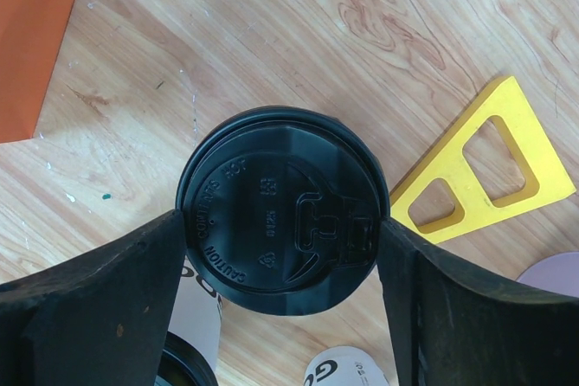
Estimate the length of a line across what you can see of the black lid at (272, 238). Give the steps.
Real size ≈ 8.3 cm
Edge pixels: (252, 309), (309, 111)
Size in pixels = sqrt((309 - 252)^2 + (309 - 111)^2) = 206 px
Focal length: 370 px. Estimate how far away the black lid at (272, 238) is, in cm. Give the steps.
Depth = focal length * real size / size in pixels = 370 * 8.3 / 206 = 14.9 cm
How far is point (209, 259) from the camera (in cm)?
14.9
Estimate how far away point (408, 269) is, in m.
0.105
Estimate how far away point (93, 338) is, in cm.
8.2
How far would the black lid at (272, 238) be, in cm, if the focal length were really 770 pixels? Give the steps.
Depth = focal length * real size / size in pixels = 770 * 8.3 / 206 = 31.0 cm
